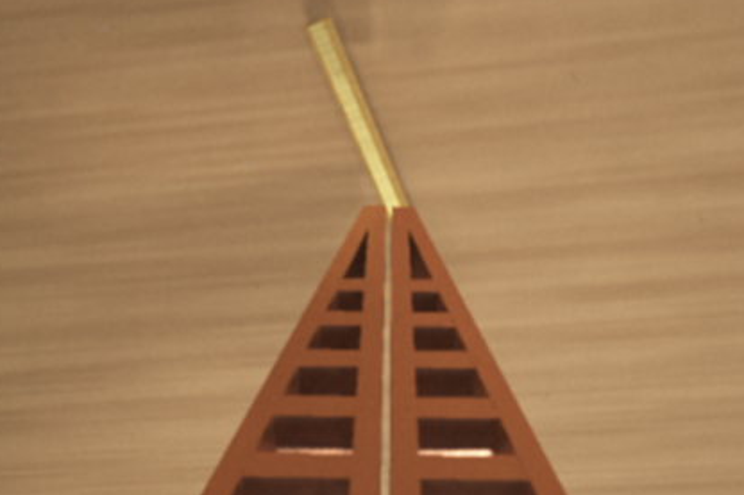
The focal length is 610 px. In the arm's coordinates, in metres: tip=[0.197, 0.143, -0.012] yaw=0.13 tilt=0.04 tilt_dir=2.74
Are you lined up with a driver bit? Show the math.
Driver bit: pixel (355, 111)
Where the gripper would land: (392, 178)
Error right in the picture: about -0.009 m
Error up in the picture: about 0.016 m
Picture right, in the arm's axes = (cos(yaw), sin(yaw)) = (cos(0.13), sin(0.13)) = (0.992, 0.130)
Picture up, in the arm's axes = (-sin(yaw), cos(yaw)) = (-0.130, 0.992)
Move = error right * picture right + error up * picture up = -0.009 * (0.992, 0.130) + 0.016 * (-0.130, 0.992) = (-0.011, 0.015) m
Goal = tip + move = (0.197, 0.143) + (-0.011, 0.015) = (0.186, 0.158) m
Length of the move = sqrt((-0.011)^2 + 0.015^2) = 0.019 m
Lined up (within 0.02 m)? 0.019 < 0.02, so yes
